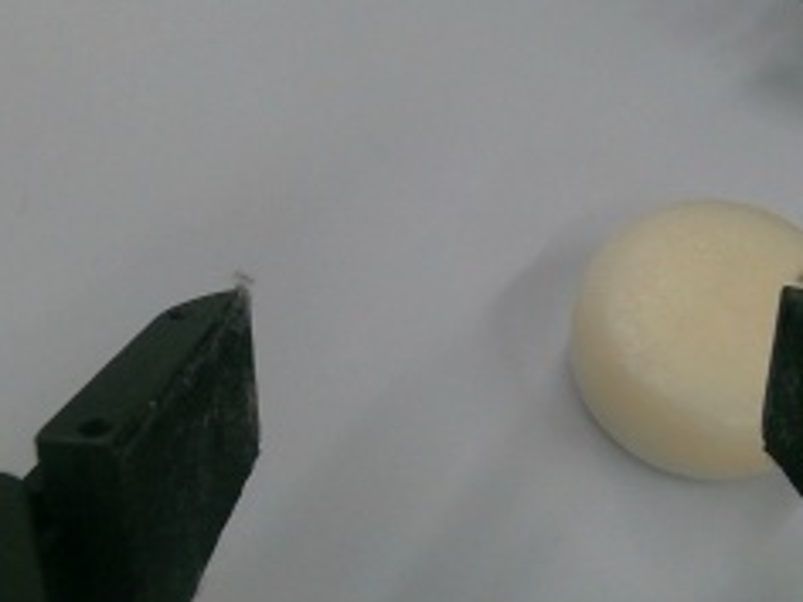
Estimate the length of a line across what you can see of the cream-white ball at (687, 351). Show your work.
Actual size ≈ 6.5 cm
Endpoints: (638, 453), (757, 209)
Size in the image = √((757 − 638)² + (453 − 209)²) = 271 px
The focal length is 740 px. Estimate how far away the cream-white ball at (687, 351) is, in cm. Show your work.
Distance = focal length × actual size ÷ size in the image = 740 × 6.5 ÷ 271 = 17.7 cm
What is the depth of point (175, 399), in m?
0.075
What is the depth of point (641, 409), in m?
0.158
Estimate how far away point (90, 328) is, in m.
0.203
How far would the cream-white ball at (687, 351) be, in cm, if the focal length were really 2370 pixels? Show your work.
Distance = focal length × actual size ÷ size in the image = 2370 × 6.5 ÷ 271 = 56.8 cm
